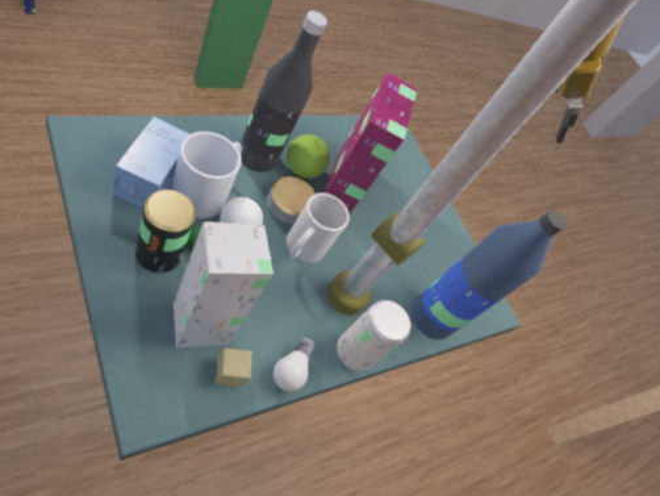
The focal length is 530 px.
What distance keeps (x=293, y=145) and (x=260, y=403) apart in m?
0.456

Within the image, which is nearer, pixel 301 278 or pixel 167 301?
pixel 167 301

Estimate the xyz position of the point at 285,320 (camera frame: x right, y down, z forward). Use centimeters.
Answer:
(-6.8, 11.2, 81.7)

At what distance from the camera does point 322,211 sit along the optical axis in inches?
34.91

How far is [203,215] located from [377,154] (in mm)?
302

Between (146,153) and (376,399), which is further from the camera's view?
(376,399)

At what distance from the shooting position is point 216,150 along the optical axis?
84.6 centimetres

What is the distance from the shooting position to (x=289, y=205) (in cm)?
89.7

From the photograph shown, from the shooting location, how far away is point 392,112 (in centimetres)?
85.7

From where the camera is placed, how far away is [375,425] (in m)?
1.769

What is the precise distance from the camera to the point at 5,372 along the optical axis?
4.679ft

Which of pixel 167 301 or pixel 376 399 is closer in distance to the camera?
pixel 167 301

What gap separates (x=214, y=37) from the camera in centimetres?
207.9

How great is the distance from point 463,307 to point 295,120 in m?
0.407

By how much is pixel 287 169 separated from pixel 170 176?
0.238 meters

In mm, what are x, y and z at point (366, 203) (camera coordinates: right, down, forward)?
(71, -87, 1023)

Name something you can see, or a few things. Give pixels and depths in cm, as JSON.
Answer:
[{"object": "bottle", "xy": [282, 100], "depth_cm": 82.1}, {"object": "cube", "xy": [233, 367], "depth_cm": 70.4}, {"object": "can", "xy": [288, 199], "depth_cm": 90.3}, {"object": "bulb", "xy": [293, 367], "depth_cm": 72.8}]

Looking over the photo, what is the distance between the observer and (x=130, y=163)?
0.772 meters
